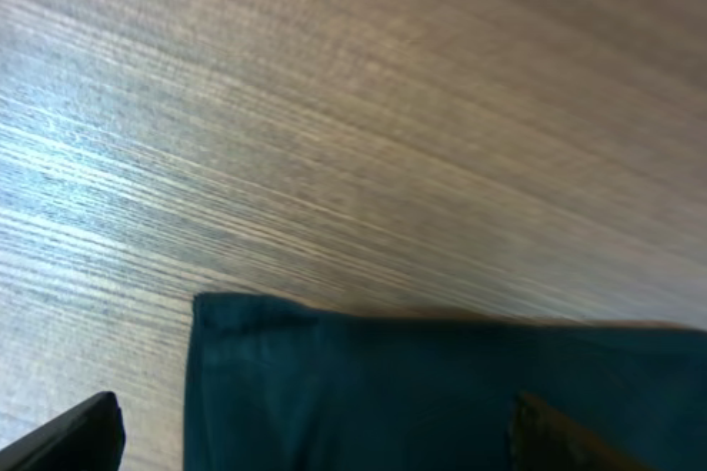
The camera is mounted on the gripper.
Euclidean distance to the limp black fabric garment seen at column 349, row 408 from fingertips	88 mm
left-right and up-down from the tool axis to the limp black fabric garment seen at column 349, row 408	12 mm right, then 60 mm down
